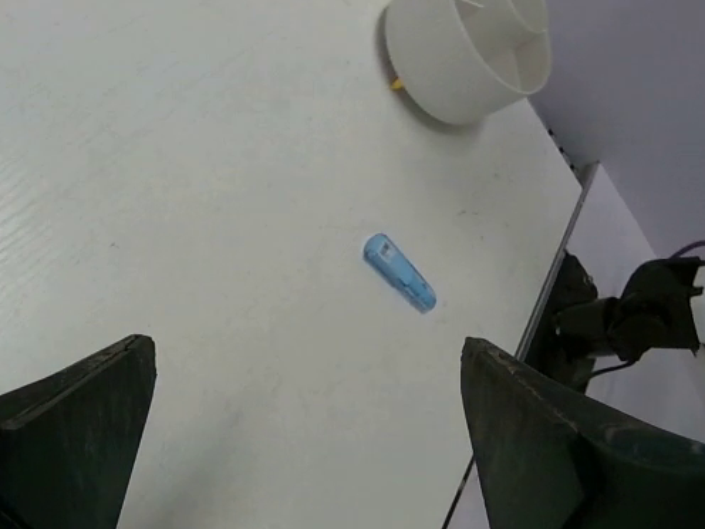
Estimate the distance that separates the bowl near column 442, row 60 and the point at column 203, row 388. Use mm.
Approx. 334 millimeters
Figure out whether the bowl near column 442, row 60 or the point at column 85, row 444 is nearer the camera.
The point at column 85, row 444
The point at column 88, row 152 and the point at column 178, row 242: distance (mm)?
Approx. 76 millimeters
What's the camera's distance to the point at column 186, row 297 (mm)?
Approx. 355 millimeters
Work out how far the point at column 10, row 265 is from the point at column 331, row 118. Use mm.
Approx. 279 millimeters
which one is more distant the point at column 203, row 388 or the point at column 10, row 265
The point at column 203, row 388
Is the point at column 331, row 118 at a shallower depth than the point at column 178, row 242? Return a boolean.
False
